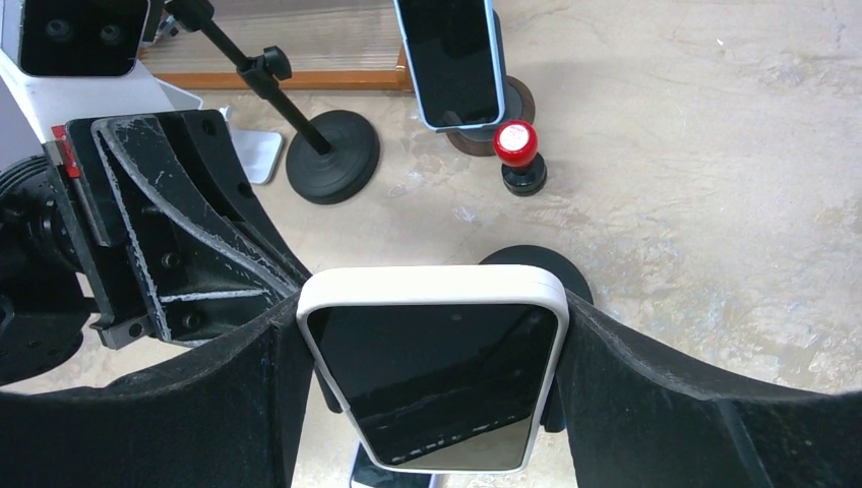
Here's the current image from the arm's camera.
To place the phone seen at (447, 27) at the taller stand seen at (333, 151), would a person move it down or up in the picture? Format: JSON
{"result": "down"}

Pretend the robot grabs the red knob and brings it to the taller stand seen at (333, 151). Does the gripper carry it left or right in the frame? Format: JSON
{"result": "left"}

As seen in the frame, should the red knob be carried up or down to reach the phone? Format: JSON
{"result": "up"}

Is the measured width of the red knob above 80 mm? Format: JSON
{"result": false}

